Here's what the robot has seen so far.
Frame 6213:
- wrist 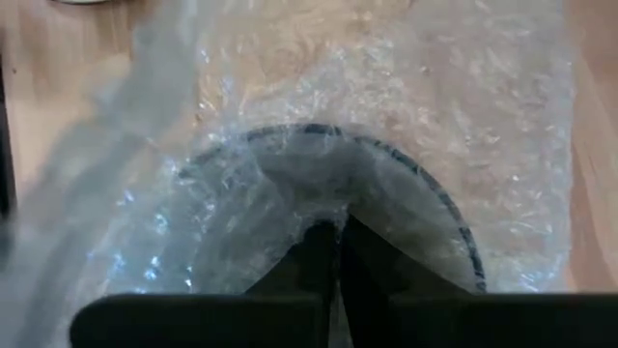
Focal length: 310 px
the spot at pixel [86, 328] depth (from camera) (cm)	3.4
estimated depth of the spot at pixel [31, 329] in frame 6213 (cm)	17.5
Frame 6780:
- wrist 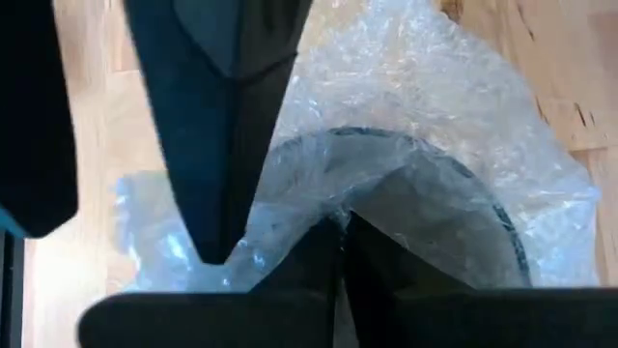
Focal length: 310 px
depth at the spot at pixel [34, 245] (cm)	18.9
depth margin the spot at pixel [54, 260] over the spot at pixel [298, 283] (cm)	12.5
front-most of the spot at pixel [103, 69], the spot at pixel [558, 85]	spot at pixel [558, 85]
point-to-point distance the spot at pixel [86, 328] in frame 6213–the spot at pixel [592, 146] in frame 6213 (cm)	20.4
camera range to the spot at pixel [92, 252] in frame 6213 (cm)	17.7
